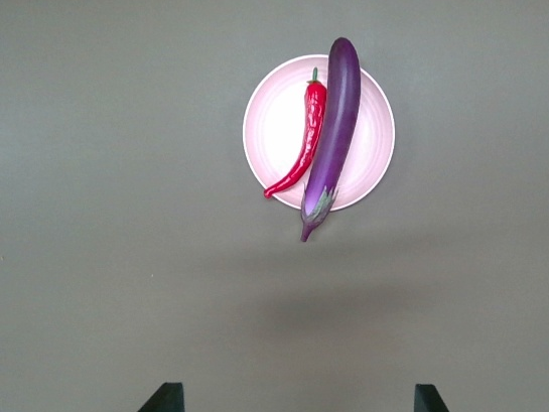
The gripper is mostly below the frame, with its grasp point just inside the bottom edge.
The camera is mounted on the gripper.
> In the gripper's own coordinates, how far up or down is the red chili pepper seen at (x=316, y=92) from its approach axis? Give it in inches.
For the arm to point straight at the red chili pepper seen at (x=316, y=92), its up/down shift in the gripper frame is 8.8in up.
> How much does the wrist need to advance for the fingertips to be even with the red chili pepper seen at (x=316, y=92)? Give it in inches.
The red chili pepper seen at (x=316, y=92) is 13.5in ahead.
